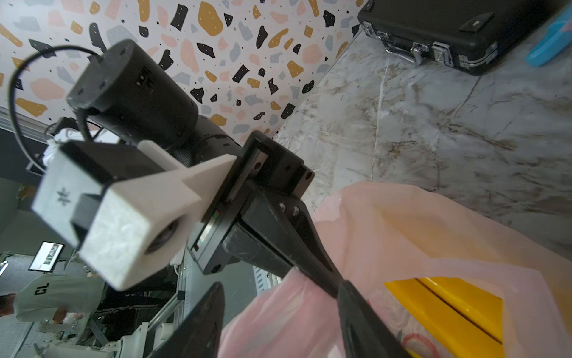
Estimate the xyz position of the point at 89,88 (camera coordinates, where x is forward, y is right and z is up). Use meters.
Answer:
(0.131, -0.126, 0.055)

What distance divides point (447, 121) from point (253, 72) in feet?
1.640

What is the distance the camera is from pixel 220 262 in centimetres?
14.3

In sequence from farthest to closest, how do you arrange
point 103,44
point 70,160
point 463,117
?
1. point 103,44
2. point 463,117
3. point 70,160

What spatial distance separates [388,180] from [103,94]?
0.361 m

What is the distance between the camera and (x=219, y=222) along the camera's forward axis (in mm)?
136

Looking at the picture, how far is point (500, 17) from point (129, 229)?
414mm

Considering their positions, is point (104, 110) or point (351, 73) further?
point (351, 73)

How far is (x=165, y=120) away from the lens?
0.148 metres

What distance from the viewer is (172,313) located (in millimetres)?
739

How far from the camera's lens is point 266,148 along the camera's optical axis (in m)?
0.138

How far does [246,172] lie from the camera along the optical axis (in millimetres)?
137

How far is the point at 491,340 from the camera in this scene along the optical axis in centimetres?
17.9

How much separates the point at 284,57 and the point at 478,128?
1.637 feet

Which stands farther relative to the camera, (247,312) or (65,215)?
(247,312)

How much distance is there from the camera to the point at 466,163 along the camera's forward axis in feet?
0.874

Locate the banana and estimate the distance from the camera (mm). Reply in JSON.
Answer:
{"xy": [435, 311], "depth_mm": 213}

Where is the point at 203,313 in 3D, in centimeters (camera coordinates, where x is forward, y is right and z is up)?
(7.3, -2.9, -4.6)
